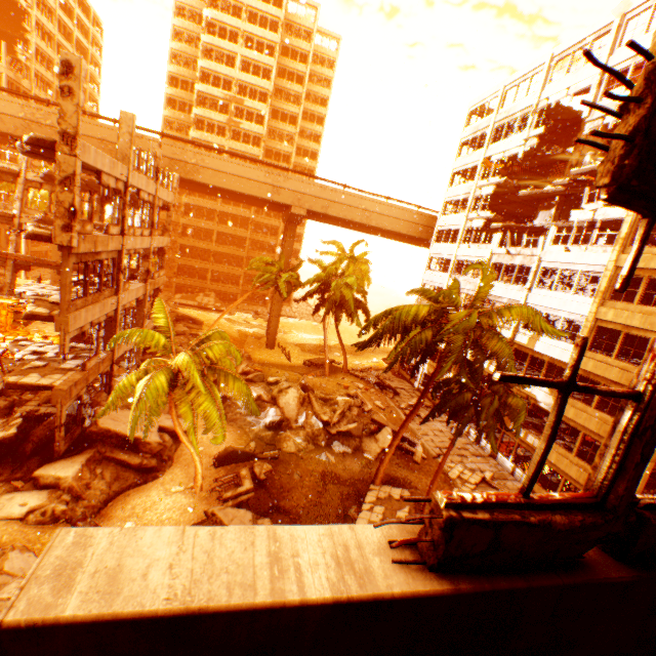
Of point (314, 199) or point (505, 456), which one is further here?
point (314, 199)

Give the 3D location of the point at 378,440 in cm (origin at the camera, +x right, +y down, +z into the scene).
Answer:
(335, 741, 2166)

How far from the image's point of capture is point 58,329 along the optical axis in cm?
1231

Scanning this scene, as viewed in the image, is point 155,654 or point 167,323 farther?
point 167,323

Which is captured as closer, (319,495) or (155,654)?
(155,654)

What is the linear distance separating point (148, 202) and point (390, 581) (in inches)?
901

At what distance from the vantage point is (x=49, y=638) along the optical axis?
4.17 ft

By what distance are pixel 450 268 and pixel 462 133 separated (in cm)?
1460

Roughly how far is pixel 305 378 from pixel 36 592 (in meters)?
26.5

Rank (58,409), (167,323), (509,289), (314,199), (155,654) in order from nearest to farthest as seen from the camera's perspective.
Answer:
(155,654) < (167,323) < (58,409) < (509,289) < (314,199)

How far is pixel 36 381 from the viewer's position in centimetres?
1300

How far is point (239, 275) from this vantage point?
5291 centimetres

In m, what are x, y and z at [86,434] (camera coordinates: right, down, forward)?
(-10.64, 4.67, 14.45)

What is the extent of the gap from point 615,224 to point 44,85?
69.2 meters

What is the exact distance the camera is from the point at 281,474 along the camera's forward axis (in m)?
17.5

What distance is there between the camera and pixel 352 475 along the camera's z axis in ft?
61.5

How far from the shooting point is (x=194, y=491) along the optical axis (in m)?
14.8

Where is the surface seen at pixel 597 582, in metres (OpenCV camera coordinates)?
(1.66, 1.57, 2.02)

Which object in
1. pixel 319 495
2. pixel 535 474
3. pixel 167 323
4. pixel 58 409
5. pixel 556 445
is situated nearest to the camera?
pixel 535 474

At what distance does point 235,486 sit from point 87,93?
72.9 meters

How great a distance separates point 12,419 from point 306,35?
64785mm

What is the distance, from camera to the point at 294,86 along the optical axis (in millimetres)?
52250

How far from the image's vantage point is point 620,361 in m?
17.5
